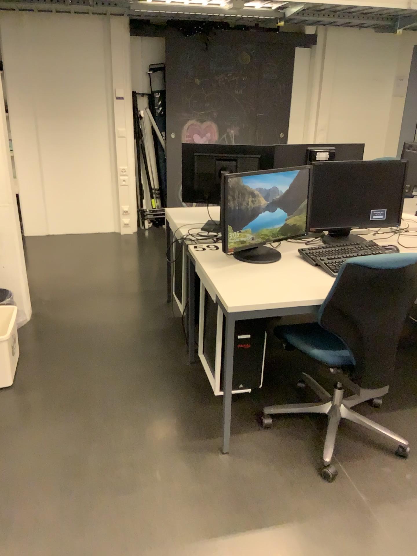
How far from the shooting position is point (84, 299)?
3551 millimetres

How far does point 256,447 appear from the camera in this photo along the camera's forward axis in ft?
6.91

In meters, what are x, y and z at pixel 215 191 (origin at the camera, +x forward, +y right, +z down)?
(2.84, 0.05, -0.49)

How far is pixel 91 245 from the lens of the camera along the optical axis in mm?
4801

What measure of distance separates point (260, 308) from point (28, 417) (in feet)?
4.20

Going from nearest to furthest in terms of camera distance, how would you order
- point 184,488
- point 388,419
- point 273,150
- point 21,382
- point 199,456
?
1. point 184,488
2. point 199,456
3. point 388,419
4. point 21,382
5. point 273,150

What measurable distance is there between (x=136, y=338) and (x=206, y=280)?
110 centimetres

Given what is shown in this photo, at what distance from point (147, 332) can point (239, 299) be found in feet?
4.41

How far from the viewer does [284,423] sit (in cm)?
227

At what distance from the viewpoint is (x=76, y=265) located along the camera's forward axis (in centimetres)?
425

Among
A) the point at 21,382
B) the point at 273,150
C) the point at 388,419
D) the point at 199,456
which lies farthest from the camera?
the point at 273,150

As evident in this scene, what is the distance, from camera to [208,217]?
3051 mm

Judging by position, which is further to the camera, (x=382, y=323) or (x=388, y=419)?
(x=388, y=419)

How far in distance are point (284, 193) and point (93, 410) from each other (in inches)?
56.7

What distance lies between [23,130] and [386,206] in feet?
12.3

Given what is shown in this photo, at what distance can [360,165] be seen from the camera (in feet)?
8.03

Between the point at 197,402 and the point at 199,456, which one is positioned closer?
the point at 199,456

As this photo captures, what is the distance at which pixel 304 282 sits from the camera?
2.06m

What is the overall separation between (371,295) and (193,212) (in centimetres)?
156

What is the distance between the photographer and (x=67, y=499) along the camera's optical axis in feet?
5.95

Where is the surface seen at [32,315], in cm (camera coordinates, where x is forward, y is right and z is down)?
(329, -124, 30)

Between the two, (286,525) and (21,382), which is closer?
(286,525)

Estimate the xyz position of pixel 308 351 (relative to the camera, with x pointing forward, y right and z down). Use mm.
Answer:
(2045, 444, 352)
